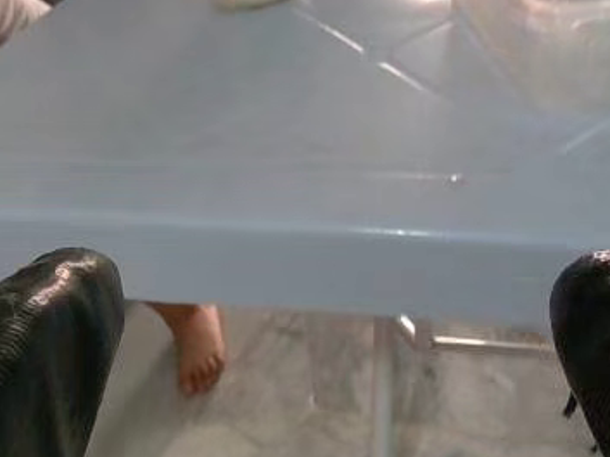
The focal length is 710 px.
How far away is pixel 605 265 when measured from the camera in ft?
0.308

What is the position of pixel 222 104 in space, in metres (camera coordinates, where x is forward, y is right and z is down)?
(0.331, -0.039, -0.057)

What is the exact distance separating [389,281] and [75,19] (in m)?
0.327

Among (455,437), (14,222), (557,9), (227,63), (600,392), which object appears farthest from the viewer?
(455,437)

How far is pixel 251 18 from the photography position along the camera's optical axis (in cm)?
41.6

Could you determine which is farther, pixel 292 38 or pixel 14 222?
pixel 292 38

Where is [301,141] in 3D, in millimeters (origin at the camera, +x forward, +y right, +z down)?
(293, -2, -36)

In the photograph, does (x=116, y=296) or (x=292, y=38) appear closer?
(x=116, y=296)

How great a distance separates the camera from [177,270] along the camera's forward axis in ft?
0.898

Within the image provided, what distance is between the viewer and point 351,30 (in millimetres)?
379

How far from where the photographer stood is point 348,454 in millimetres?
994

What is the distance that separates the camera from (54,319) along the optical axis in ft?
0.258

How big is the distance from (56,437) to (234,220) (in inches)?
7.11

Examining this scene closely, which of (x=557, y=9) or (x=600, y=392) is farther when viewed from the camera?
(x=557, y=9)

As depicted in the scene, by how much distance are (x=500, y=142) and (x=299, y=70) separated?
118mm

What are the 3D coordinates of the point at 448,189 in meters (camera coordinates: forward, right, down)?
(0.251, 0.050, -0.013)

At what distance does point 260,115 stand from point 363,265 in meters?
0.102

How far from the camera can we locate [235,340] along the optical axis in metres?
1.191

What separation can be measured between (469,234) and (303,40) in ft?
0.609

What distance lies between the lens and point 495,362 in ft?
3.577

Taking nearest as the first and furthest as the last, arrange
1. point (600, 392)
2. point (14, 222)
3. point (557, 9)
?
point (600, 392) → point (557, 9) → point (14, 222)

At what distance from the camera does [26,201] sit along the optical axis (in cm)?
28.6

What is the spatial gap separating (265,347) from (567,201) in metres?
0.969
